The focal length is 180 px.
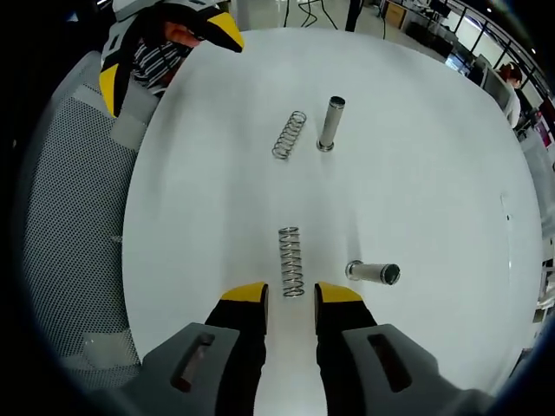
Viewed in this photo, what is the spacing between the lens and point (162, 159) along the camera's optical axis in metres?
0.169

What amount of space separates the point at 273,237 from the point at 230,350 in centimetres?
9.8

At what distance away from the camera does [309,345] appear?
0.113 metres

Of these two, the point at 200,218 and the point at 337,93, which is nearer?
the point at 200,218

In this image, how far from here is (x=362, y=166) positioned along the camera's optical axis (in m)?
0.158

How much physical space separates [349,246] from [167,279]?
16.0 centimetres

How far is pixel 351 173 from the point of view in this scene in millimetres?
156

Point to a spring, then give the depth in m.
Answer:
(288, 133), 0.169 m

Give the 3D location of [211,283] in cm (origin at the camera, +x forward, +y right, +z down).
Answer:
(13.0, -5.9, 6.4)

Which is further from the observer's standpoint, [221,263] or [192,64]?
[192,64]

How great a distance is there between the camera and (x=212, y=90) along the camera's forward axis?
20.0cm

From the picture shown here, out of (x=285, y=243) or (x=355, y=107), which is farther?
(x=355, y=107)

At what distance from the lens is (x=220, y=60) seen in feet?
0.755

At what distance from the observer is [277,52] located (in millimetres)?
229

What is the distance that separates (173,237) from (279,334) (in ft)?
0.403

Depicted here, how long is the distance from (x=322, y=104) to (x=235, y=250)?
0.176m

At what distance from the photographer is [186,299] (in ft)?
0.412

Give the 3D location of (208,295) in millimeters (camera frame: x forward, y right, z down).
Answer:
(127, -62, 73)
